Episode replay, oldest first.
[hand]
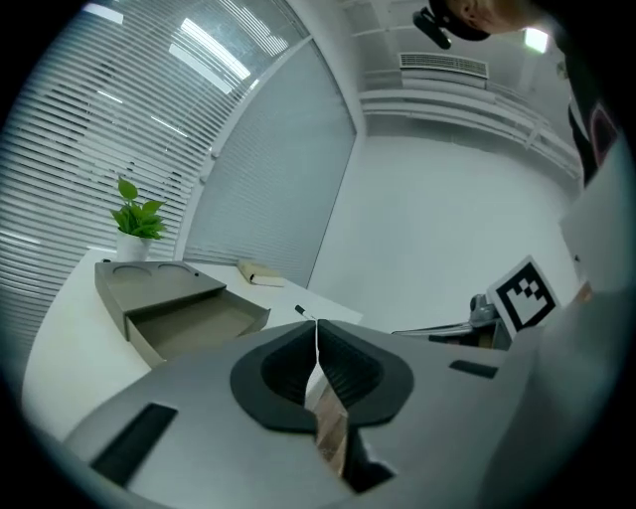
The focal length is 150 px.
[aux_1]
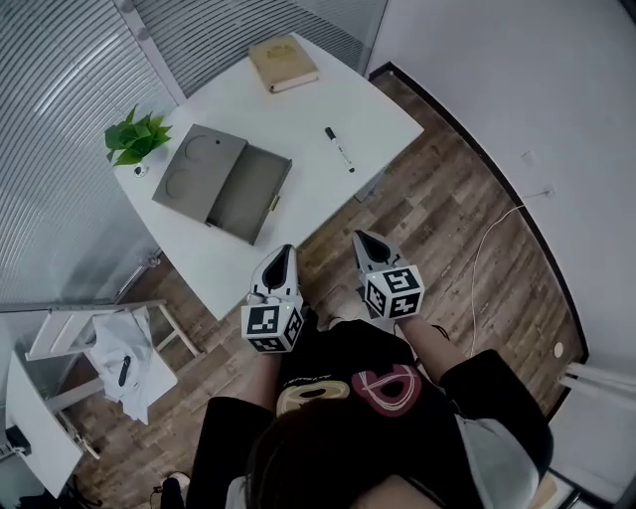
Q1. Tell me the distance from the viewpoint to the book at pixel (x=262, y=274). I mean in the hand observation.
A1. It's about 589 mm away.

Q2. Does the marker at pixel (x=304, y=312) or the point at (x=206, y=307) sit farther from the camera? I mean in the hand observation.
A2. Probably the marker at pixel (x=304, y=312).

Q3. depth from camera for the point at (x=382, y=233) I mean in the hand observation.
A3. Roughly 1336 mm.

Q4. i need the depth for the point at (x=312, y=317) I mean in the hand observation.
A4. Maybe 426 mm.

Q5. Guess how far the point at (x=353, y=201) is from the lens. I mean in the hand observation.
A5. 1459 mm, roughly.

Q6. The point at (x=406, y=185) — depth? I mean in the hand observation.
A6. 1327 mm from the camera.

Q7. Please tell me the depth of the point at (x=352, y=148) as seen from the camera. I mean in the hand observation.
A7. The point at (x=352, y=148) sits about 1475 mm away.

